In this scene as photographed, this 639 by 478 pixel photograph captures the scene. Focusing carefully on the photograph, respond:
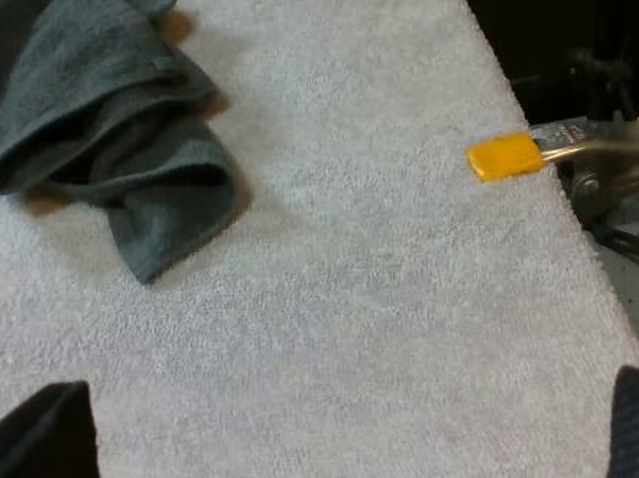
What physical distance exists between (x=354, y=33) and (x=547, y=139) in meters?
0.15

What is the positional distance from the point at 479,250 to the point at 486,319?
0.04 meters

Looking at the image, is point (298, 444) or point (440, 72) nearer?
point (298, 444)

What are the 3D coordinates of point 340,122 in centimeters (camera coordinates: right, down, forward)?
(1.2, -6.6, 49.6)

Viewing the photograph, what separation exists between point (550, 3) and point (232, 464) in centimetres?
87.8

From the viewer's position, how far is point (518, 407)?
0.35m

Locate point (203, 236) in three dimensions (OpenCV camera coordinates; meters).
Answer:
(-0.059, -0.001, 0.444)

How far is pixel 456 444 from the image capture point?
34.6 centimetres

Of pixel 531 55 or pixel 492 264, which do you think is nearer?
pixel 492 264

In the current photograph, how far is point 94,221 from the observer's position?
1.527 feet

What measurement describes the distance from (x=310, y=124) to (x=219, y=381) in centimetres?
17.5

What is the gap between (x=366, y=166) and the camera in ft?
1.53

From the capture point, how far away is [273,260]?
429mm

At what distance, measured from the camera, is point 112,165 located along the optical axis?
1.518 ft

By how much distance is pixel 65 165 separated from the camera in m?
0.47

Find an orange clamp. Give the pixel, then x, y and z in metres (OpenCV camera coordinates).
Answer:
[609, 139], at (0.151, -0.052, 0.465)

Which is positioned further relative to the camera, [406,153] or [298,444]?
[406,153]

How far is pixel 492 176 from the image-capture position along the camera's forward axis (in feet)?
1.47
